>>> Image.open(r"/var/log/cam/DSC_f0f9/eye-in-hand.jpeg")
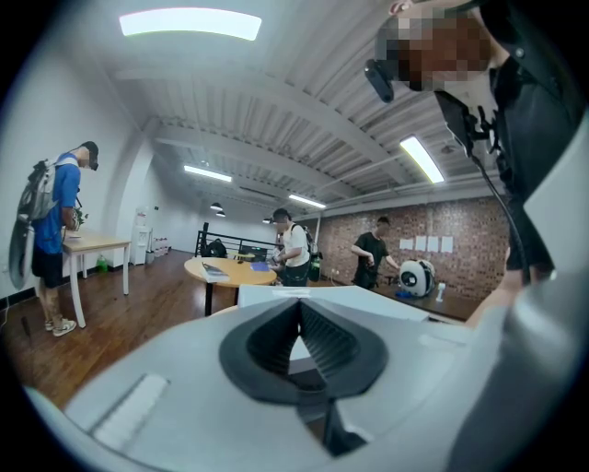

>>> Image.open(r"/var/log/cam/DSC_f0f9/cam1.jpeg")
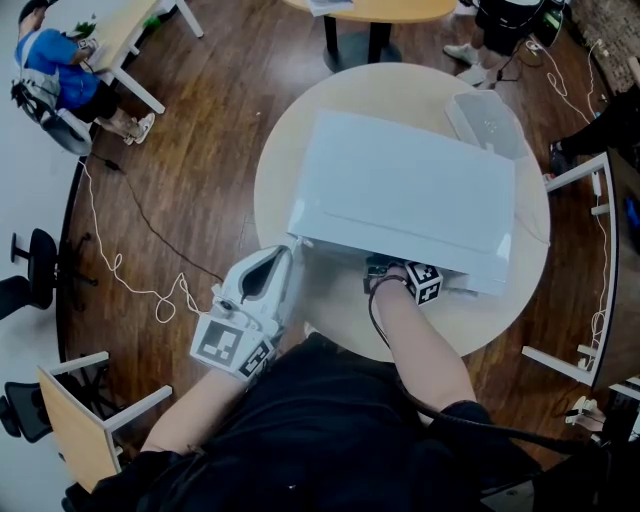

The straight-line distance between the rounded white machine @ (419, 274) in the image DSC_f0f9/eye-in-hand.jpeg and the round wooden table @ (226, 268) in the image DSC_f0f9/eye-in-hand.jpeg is 196 cm.
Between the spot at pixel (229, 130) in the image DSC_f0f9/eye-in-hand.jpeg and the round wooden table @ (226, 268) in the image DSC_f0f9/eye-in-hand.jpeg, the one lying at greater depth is the spot at pixel (229, 130) in the image DSC_f0f9/eye-in-hand.jpeg.
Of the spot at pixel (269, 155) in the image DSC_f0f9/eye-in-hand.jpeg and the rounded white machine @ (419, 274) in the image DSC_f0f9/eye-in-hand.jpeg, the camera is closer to the rounded white machine @ (419, 274) in the image DSC_f0f9/eye-in-hand.jpeg.
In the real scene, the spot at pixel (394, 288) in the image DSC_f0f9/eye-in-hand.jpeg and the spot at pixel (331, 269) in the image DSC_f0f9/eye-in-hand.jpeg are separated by 325 cm, point to point.
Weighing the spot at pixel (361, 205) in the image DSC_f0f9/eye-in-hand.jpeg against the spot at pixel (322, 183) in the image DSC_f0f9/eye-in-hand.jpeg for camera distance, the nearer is the spot at pixel (322, 183) in the image DSC_f0f9/eye-in-hand.jpeg.
